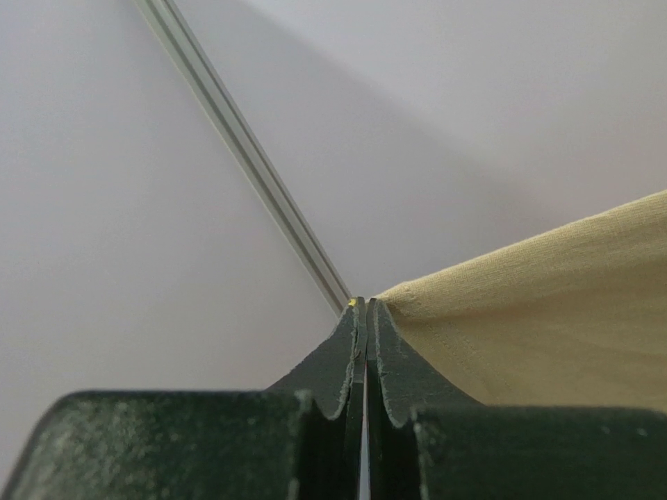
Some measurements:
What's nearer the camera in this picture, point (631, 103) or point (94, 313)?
point (94, 313)

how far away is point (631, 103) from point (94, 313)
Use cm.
65 centimeters

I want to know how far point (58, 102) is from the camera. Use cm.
47 centimeters

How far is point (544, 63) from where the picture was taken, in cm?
53 centimeters

